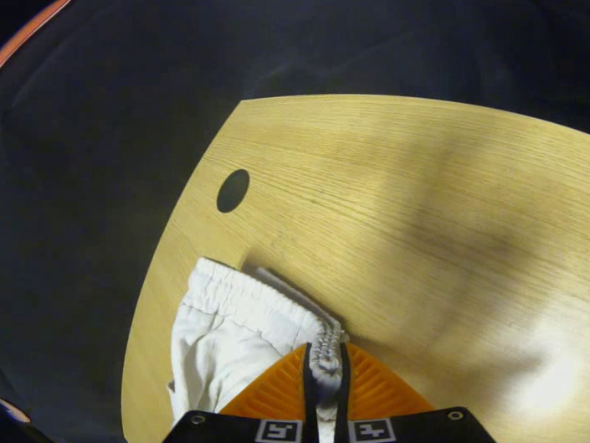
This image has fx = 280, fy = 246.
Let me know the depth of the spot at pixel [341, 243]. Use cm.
Approx. 21.2 centimeters.
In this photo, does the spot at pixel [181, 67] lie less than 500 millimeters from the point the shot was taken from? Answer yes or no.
Yes.
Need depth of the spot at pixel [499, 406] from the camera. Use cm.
Approx. 8.5 centimeters.
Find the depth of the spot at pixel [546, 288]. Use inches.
Approx. 4.0 inches.
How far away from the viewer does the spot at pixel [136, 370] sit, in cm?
Approx. 38.8 centimeters.
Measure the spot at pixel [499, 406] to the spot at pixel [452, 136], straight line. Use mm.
Approx. 231 millimeters.
